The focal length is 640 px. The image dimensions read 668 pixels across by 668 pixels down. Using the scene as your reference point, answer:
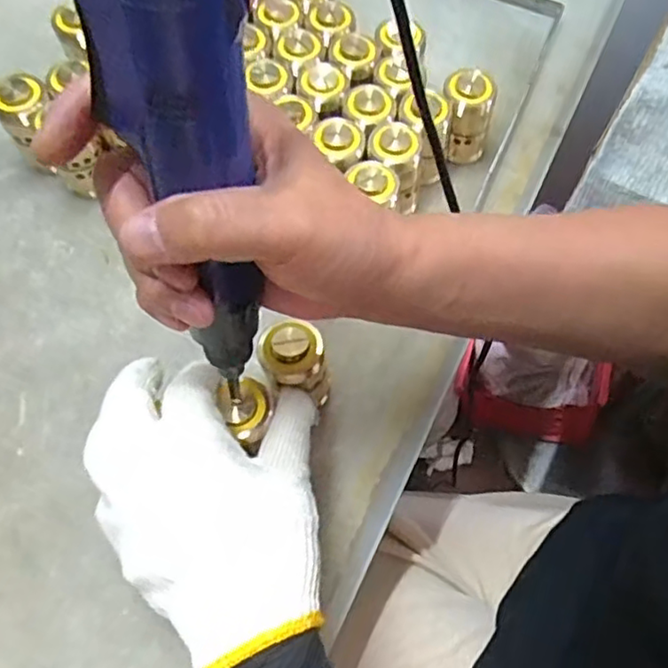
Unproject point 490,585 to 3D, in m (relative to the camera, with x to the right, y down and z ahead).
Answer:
(0.128, 0.206, 0.502)

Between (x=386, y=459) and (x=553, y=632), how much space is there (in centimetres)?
15.7

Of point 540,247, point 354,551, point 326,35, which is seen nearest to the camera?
point 540,247

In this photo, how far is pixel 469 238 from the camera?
0.970 ft

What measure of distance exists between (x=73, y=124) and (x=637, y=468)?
1.131 meters

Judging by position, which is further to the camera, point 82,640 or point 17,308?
point 17,308

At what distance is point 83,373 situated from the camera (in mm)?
442

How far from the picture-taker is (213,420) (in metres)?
0.328

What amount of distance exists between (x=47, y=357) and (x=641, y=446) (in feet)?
3.308

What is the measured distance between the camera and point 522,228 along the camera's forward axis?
314 mm

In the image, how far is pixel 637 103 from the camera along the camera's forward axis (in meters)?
0.532

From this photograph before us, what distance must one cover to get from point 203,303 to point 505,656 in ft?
1.080

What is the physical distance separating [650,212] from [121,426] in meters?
0.311

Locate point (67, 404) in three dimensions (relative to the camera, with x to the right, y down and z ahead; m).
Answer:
(-0.169, 0.046, 0.434)

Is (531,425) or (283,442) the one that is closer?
(283,442)

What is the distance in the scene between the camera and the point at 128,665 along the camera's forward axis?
359 mm

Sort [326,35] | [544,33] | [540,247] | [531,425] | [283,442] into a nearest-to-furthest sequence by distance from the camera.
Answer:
[540,247], [283,442], [326,35], [544,33], [531,425]

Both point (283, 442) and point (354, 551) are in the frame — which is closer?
point (283, 442)

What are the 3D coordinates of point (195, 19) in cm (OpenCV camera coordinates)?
(-3.9, -9.2, 19.8)

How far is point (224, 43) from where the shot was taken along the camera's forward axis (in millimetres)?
207

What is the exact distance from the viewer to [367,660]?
42.5 centimetres

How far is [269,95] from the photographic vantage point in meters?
0.476

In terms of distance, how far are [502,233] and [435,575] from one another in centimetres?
29.3
